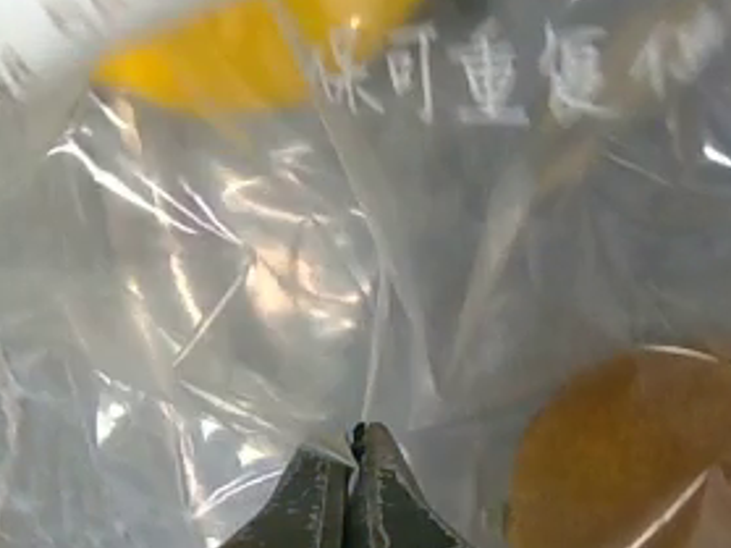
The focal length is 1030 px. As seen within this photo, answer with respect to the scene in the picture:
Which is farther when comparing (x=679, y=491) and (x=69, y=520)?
(x=69, y=520)

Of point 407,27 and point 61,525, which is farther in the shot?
point 61,525

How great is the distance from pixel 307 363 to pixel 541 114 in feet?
0.205

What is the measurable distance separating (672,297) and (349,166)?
64 millimetres

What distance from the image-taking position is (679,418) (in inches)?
7.13

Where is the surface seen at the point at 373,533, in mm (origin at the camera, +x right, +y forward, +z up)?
(1, 99, -25)

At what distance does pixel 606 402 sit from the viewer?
18.6cm

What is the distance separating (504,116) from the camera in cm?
18.4

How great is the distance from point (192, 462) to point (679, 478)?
92mm

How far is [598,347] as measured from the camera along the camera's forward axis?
0.622ft

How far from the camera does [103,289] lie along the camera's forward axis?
19.7 centimetres

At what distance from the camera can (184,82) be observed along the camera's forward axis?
172 mm

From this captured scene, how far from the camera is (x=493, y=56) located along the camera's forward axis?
0.182 m

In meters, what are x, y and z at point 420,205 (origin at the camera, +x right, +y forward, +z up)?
(0.010, 0.188, 0.012)

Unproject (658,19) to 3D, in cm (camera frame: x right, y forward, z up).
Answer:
(5.1, 18.0, 4.4)

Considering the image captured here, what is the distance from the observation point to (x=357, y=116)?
185 mm

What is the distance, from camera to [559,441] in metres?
0.188

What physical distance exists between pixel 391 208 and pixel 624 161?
43mm

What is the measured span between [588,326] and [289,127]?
0.066 metres
